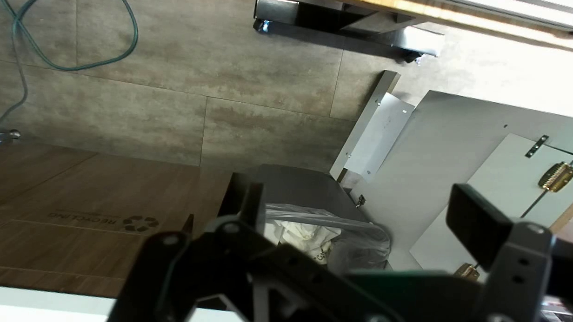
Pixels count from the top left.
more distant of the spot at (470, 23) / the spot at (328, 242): The spot at (328, 242)
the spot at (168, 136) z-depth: 51 in
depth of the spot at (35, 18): 45 in
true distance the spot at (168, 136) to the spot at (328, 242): 28 in
